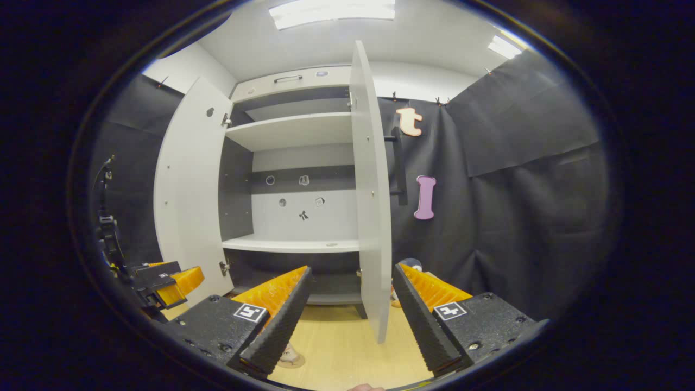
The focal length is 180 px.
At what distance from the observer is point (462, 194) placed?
38.01 inches

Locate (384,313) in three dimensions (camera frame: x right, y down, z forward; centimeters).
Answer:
(6.0, 21.4, 22.6)

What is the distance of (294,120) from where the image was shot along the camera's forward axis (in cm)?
49.0

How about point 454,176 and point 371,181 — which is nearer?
point 371,181

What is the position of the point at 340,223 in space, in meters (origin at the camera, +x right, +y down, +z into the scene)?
(-0.036, 0.122, 0.786)

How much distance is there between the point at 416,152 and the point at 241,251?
1148mm

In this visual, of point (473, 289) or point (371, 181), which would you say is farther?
point (473, 289)

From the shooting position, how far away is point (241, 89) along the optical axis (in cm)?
46.4

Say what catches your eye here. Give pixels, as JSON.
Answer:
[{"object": "coaster", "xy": [290, 358]}, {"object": "toy penguin", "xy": [411, 264]}]

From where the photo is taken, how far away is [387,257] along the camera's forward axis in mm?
233

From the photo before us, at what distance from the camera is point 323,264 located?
0.797m

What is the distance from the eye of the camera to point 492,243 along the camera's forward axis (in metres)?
0.765

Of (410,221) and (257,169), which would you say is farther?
(410,221)

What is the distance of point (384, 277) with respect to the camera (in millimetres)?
230

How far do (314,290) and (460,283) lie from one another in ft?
3.457

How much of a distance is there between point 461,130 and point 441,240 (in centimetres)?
87.0

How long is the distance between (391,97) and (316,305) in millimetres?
1557

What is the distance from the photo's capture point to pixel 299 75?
494 mm
